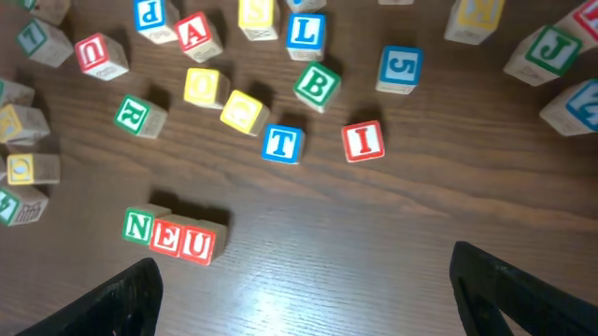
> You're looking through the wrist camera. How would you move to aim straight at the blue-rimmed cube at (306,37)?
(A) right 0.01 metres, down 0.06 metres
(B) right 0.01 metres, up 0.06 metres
B
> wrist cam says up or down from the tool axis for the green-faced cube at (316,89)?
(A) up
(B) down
A
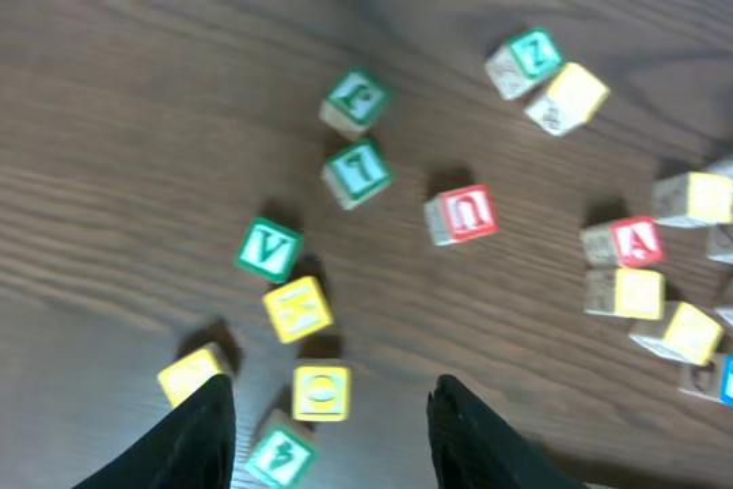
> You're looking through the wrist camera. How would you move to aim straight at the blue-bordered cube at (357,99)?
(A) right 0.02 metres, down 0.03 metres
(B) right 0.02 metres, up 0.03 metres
B
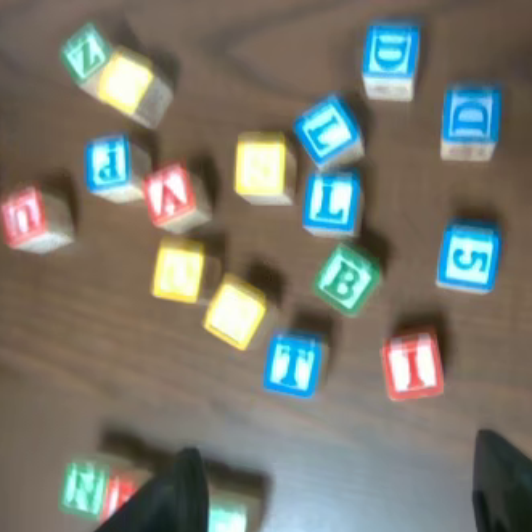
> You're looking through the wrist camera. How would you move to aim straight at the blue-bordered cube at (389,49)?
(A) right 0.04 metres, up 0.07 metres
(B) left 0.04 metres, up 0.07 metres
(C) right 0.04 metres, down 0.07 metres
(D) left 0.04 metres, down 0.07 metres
A
